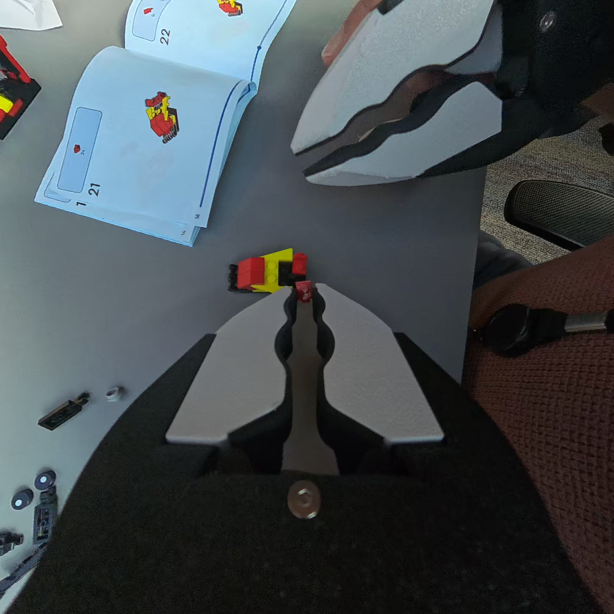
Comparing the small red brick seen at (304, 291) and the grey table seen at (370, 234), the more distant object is the grey table.
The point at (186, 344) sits 16.3 centimetres from the camera.
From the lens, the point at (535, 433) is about 13.4 centimetres away.
